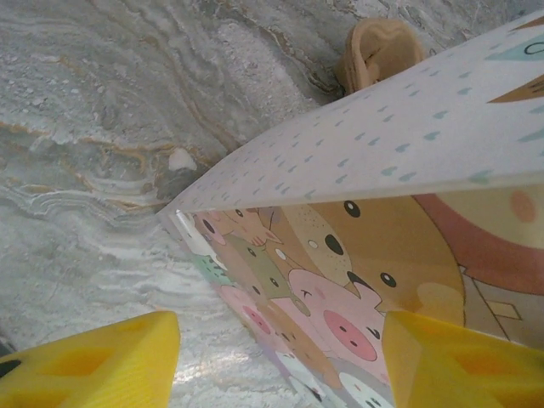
distance from camera to the spot at <479, 206>? Measure in m. A rough figure will do. Leave out the unit.
0.06

distance from camera to the spot at <65, 204>? Measure in m. A rough figure will do. Leave out the unit.
0.21

So is the spot at <179, 42> further from the camera than 0.58 metres, would you say?
No

